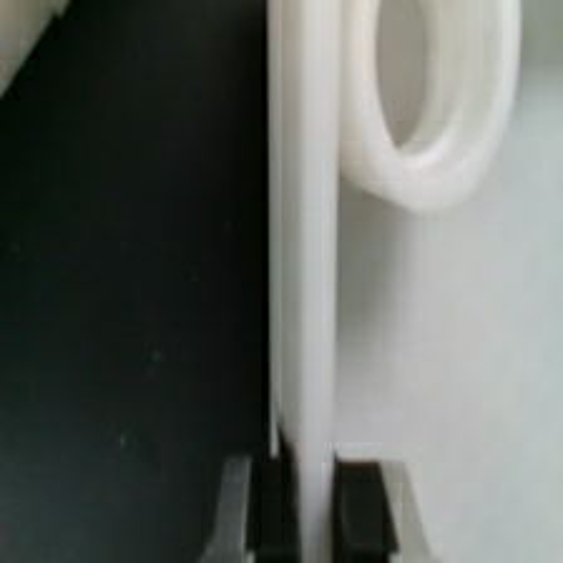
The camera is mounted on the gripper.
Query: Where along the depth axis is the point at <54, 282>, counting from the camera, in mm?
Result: 105
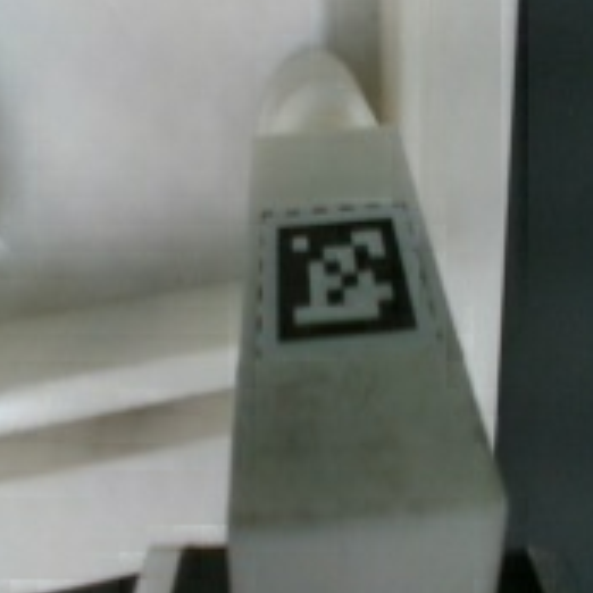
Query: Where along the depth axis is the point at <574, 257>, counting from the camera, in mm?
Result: 169
